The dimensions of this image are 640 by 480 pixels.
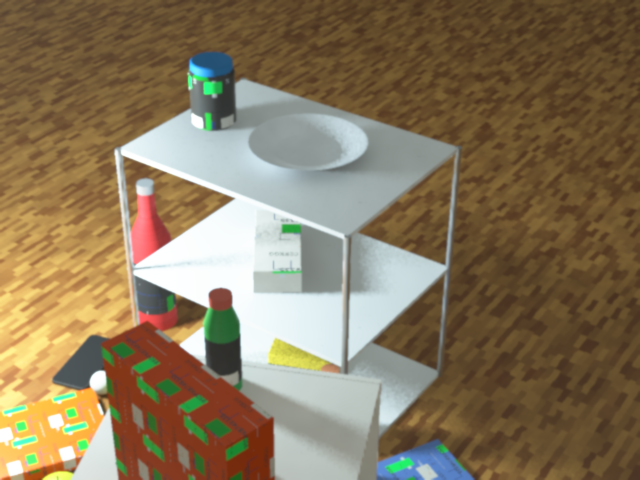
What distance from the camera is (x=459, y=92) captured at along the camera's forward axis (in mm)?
2980

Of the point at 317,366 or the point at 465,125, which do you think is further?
the point at 465,125

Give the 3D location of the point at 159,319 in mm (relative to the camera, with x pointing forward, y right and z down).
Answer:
(2095, -298, 148)

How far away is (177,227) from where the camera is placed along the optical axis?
2.415 m

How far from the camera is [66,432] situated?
184.6 centimetres

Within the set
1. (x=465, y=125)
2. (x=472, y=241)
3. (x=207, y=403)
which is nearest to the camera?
(x=207, y=403)

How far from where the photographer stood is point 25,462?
1787 millimetres

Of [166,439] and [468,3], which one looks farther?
[468,3]

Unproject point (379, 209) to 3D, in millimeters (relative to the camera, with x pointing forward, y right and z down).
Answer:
(1603, 85, -43)

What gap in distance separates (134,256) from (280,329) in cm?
41.3

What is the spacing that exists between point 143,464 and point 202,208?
140.1cm

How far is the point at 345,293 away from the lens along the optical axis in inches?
62.65

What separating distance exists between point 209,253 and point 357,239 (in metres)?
0.257

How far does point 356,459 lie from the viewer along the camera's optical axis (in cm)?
132.7

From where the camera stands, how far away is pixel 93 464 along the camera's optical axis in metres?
1.318

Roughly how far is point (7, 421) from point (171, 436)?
3.016 feet

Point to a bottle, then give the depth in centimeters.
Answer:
(223, 337), 136.8 centimeters

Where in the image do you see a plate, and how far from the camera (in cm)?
(308, 141), 176.4 cm

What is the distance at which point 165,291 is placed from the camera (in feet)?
6.788
